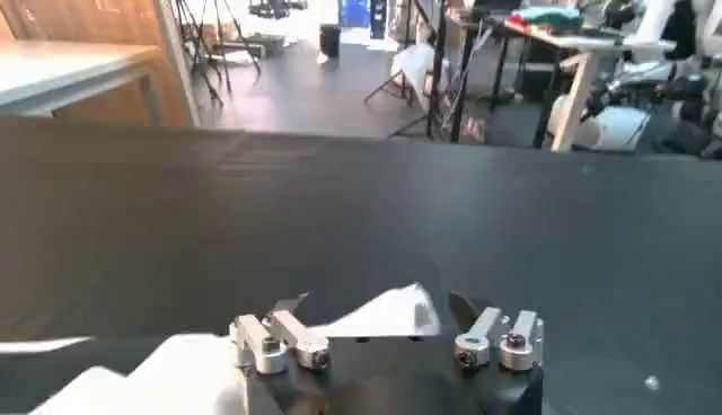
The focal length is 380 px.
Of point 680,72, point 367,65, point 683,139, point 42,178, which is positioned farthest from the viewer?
point 367,65

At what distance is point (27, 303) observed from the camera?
250 mm

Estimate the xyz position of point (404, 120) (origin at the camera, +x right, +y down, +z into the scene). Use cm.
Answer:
(30.8, -73.6, 291.6)

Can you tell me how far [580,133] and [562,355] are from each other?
102.13 inches

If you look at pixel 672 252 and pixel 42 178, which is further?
pixel 42 178

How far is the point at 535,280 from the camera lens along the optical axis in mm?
278

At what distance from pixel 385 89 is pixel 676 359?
3641 mm

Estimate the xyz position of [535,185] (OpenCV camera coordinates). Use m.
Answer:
(0.184, -0.031, 0.401)

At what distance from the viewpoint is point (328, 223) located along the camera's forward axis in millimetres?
333

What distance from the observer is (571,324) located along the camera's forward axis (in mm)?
244

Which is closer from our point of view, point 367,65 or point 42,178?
point 42,178

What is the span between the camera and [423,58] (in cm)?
302.5

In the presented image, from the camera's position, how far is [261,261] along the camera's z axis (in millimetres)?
291

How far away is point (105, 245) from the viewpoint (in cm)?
30.3

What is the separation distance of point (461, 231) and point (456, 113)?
1.853 m

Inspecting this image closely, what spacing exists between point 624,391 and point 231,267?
264mm

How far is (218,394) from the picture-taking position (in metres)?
0.196

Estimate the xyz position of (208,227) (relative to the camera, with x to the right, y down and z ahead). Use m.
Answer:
(-0.137, 0.011, 0.326)

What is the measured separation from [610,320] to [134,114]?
4.195ft

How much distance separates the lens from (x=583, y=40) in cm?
121.9

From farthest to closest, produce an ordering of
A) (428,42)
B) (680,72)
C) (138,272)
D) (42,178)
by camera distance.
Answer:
(428,42), (680,72), (42,178), (138,272)

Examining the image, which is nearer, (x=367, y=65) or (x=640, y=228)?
(x=640, y=228)

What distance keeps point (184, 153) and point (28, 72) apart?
628mm
